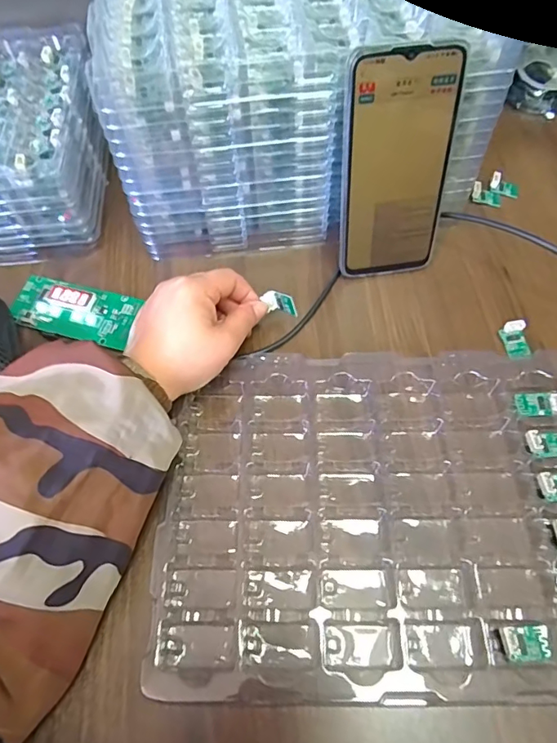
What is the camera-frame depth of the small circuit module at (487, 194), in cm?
45.4
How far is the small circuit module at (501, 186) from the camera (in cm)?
46.3
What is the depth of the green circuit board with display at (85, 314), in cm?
39.4
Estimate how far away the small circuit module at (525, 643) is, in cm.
27.6
